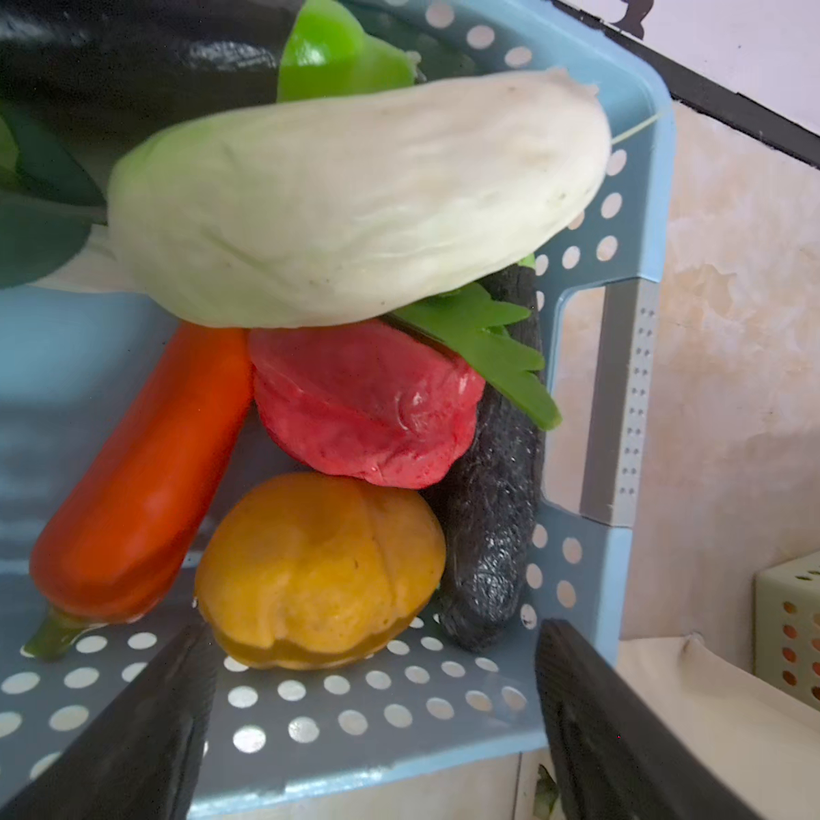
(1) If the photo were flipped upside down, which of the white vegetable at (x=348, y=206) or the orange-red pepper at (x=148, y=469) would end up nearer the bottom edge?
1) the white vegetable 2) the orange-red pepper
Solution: 1
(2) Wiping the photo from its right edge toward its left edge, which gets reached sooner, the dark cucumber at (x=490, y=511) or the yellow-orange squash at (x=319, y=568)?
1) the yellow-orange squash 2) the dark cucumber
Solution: 2
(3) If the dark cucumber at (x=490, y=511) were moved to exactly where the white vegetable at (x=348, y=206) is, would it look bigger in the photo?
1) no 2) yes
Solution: 2
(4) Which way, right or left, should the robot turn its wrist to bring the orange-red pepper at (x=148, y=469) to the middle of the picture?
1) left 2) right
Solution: 1
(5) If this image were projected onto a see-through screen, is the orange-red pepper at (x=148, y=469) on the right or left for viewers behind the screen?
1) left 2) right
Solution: 2
